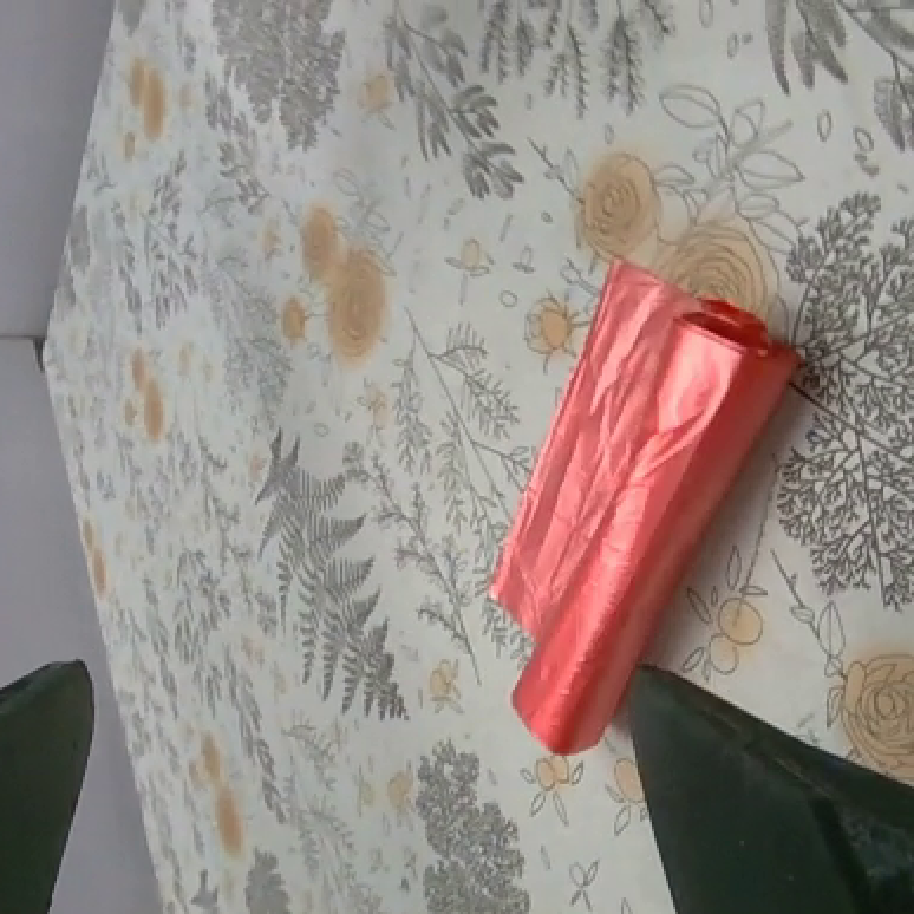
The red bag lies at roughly 207 millimetres from the camera.
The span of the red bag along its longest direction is 119 millimetres.
